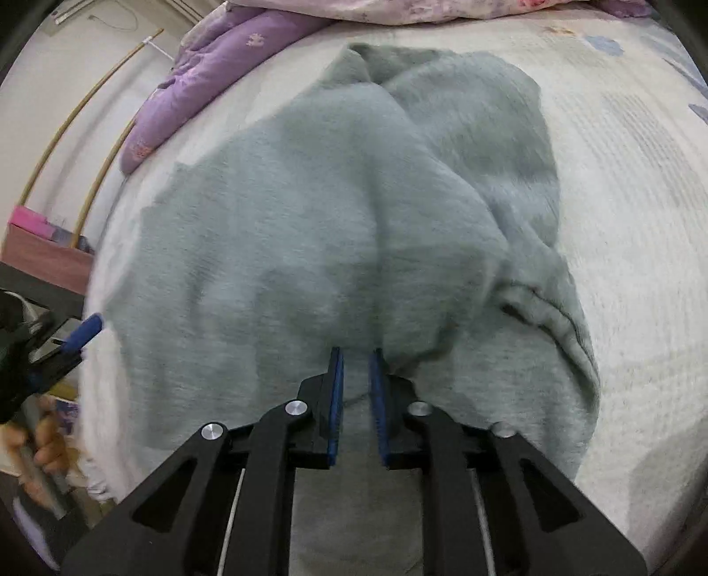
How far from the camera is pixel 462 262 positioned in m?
0.10

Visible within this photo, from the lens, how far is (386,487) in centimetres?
11.3

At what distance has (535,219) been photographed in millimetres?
112

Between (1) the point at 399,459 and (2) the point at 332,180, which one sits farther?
(2) the point at 332,180

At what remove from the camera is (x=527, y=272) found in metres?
0.10

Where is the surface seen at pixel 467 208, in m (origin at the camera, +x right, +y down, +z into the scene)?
(0.050, -0.034, 0.107)

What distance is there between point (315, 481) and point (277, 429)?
0.09 metres

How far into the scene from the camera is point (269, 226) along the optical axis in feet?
0.48

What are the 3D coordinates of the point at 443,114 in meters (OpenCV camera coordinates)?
(0.058, -0.108, 0.140)

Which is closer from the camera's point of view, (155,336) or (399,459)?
(399,459)

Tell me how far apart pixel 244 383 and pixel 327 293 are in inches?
2.95

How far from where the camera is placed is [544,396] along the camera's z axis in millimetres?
92

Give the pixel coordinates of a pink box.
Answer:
(40, 239)

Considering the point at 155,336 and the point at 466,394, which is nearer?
the point at 466,394

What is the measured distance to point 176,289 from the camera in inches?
6.61

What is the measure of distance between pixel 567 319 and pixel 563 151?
0.373 ft

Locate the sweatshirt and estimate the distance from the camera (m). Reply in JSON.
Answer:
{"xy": [310, 213], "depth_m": 0.139}

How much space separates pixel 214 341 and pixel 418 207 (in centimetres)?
13.8

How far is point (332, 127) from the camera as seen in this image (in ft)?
0.47
